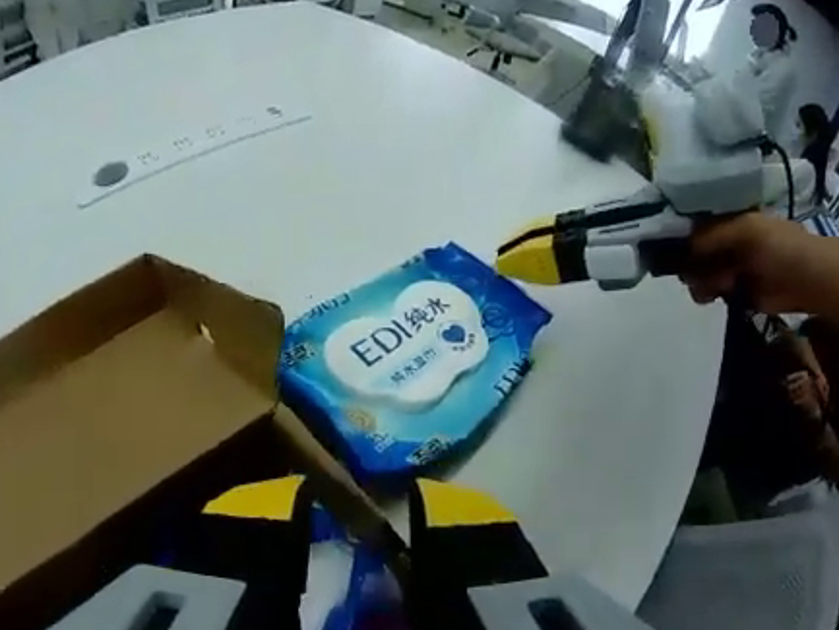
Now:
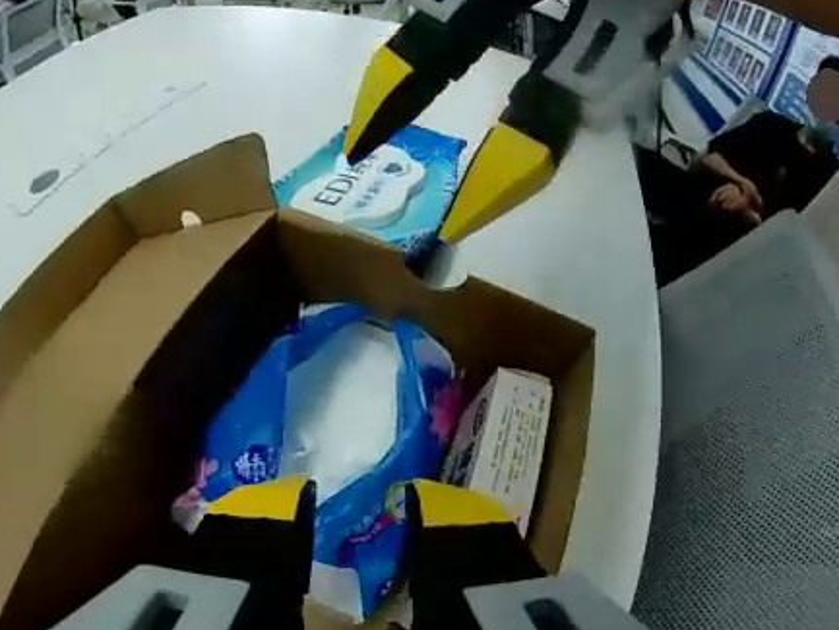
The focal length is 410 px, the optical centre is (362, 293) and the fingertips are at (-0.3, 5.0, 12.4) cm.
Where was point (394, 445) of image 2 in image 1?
out of view
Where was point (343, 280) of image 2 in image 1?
[324, 494]
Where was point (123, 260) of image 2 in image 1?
[148, 321]
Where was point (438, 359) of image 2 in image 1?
[386, 597]
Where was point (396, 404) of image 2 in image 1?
[323, 624]
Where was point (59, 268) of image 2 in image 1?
[86, 305]
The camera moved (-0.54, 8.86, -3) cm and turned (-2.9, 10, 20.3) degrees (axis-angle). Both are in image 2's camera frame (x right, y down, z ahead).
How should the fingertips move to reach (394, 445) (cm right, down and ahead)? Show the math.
Same point in image 1: out of view, so can't triangulate
Estimated depth ≈ 15.0 cm
Right of the camera ≈ 1.2 cm
Down from the camera ≈ 5.9 cm
From the fingertips = (right, down, depth) − fingertips = (1.2, 5.9, 15.0) − (-0.3, 5.0, 12.4) = (1.5, 0.9, 2.6) cm
Between the fingers? no
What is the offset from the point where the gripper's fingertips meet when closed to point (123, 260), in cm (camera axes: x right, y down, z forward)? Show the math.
Same point in image 1: (148, 321)
Lens distortion: too large to triangulate
Estimated depth ≈ 24.5 cm
Right of the camera ≈ -16.3 cm
Down from the camera ≈ -2.2 cm
From the fingertips = (right, down, depth) − fingertips = (-16.3, -2.2, 24.5) − (-0.3, 5.0, 12.4) = (-16.0, -7.2, 12.1) cm
Between the fingers? no
